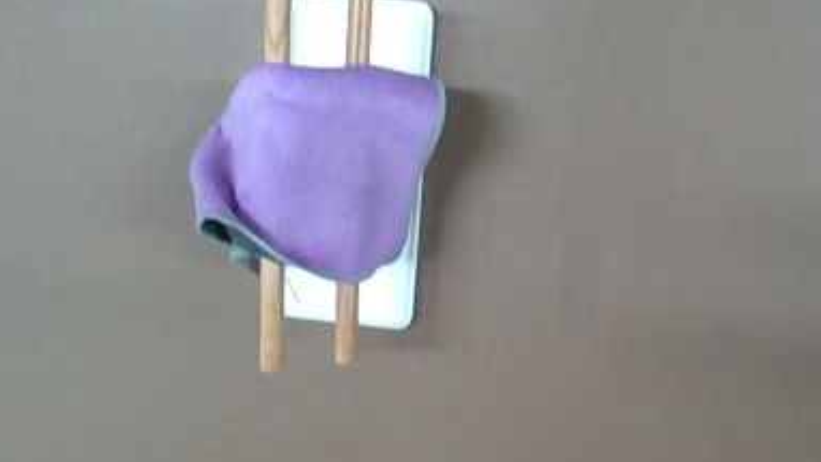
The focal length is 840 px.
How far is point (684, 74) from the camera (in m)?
0.586
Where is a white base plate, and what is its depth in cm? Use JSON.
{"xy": [402, 20], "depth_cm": 59.4}
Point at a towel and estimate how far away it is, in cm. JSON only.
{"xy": [312, 160], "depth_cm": 49.5}
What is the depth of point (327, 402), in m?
0.652
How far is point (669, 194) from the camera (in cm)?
60.0
